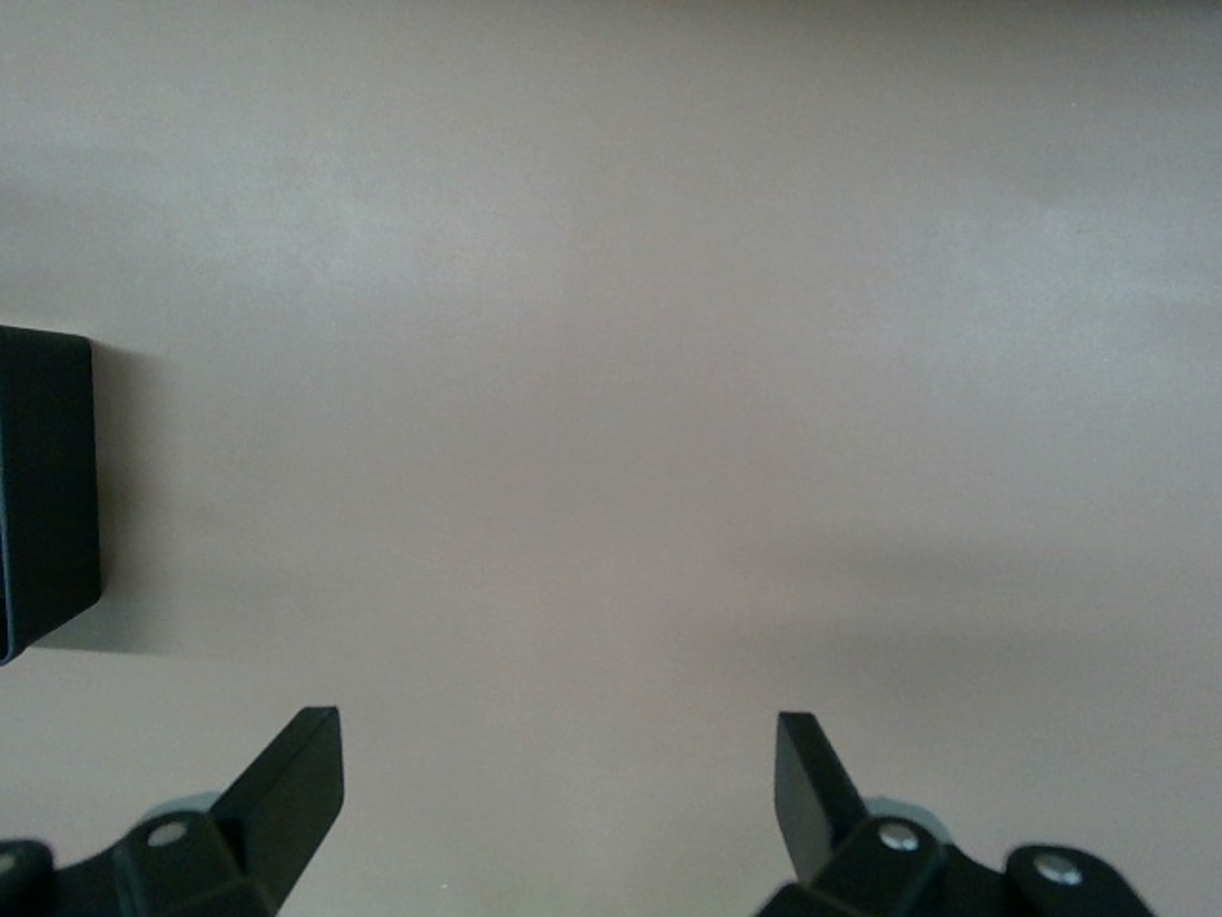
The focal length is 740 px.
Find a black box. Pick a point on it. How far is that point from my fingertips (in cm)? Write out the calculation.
Where the fingertips would meet: at (567, 730), depth ~ 16.4 cm
Black box: at (48, 467), depth ~ 52.8 cm
Forward = object depth - fingertip depth = 52.8 - 16.4 = 36.4 cm
Right of the fingertips ~ -39.9 cm
Down from the fingertips ~ -5.6 cm
Straight-line distance = sqrt(forward**2 + right**2 + down**2) = sqrt(36.4**2 + (-39.9)**2 + (-5.6)**2) = 54.3 cm
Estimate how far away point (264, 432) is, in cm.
58.6
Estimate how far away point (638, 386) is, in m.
0.58
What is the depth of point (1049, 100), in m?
0.55
